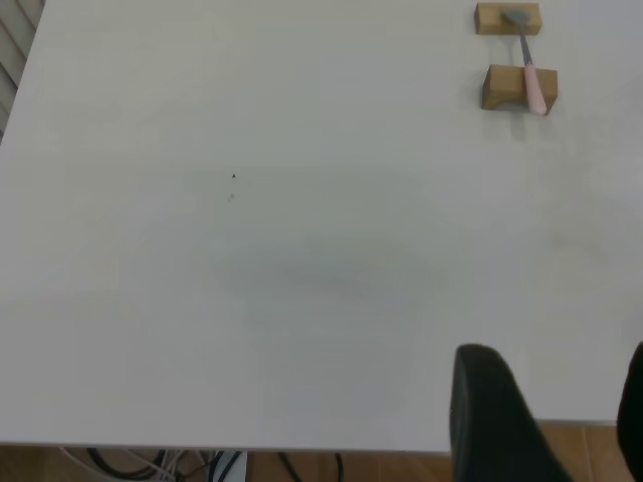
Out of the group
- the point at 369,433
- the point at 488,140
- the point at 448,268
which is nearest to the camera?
the point at 369,433

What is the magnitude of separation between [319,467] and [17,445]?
29.05 inches

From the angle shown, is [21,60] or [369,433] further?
[21,60]

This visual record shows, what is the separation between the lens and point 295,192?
532 mm

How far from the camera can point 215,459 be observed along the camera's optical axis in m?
1.103

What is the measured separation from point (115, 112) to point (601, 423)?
18.99 inches

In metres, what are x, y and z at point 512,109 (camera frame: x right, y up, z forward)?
(0.169, 0.127, 0.565)

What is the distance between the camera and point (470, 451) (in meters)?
0.085

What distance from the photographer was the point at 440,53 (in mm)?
594

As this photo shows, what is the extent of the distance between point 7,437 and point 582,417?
41.6cm

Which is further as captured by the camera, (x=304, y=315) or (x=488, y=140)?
(x=488, y=140)

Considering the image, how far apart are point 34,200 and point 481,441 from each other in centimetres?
52.7

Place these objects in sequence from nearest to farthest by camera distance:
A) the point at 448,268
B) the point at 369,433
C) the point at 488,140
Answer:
the point at 369,433, the point at 448,268, the point at 488,140

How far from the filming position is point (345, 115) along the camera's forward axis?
0.566 metres

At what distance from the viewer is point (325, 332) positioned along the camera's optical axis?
0.479 meters

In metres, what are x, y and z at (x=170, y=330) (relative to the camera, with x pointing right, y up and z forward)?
(-0.123, -0.064, 0.481)

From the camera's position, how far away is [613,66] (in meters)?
0.584

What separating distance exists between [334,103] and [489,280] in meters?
0.217

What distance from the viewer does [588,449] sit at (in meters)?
1.106

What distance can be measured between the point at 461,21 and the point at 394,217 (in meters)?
0.230

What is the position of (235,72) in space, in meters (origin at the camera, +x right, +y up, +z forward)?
(-0.088, 0.168, 0.589)

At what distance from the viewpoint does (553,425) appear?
45.0 centimetres

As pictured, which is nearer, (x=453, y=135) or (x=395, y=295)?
(x=395, y=295)
